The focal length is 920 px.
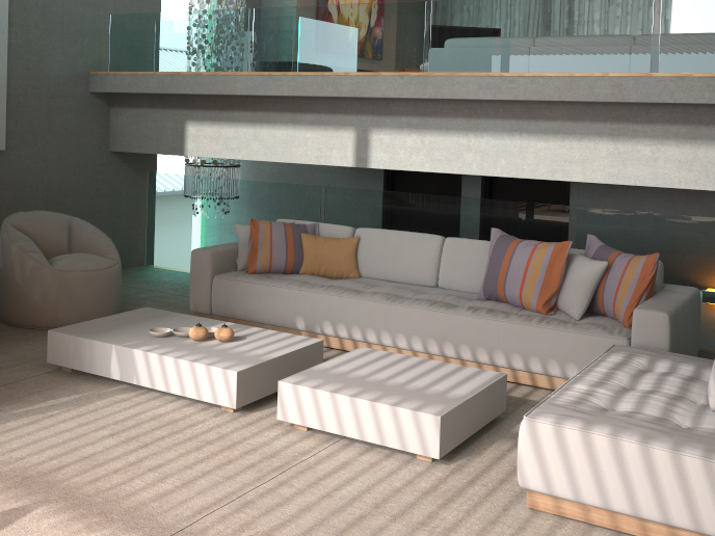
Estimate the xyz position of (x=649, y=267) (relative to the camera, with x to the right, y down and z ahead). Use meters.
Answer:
(1.75, -0.02, 5.73)

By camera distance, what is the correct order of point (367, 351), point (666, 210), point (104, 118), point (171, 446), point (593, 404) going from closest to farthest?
point (593, 404)
point (171, 446)
point (367, 351)
point (666, 210)
point (104, 118)

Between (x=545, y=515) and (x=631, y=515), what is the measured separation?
0.36 m

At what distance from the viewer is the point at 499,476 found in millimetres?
4419

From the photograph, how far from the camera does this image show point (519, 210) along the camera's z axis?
7473mm

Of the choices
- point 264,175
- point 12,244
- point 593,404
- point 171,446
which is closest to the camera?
point 593,404

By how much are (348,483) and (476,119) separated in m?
3.59

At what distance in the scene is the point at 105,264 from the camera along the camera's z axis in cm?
690

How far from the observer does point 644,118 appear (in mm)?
6423

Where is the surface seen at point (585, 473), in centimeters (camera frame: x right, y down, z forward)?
(90, 80, 388)

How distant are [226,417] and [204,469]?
0.72m

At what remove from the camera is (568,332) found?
565 cm

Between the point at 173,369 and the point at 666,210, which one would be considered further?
the point at 666,210

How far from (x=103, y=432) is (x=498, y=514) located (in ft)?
6.46

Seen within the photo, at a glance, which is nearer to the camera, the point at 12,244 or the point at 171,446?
the point at 171,446

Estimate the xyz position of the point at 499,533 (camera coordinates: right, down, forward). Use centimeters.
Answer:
(55, 103, 384)

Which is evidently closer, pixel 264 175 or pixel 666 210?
pixel 666 210

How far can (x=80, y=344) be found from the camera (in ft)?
18.0

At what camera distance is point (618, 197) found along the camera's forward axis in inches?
324

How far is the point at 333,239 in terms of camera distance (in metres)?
7.10

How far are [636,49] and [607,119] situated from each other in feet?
1.75

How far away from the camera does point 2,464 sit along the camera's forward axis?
4205mm

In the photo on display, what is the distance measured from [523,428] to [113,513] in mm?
1702
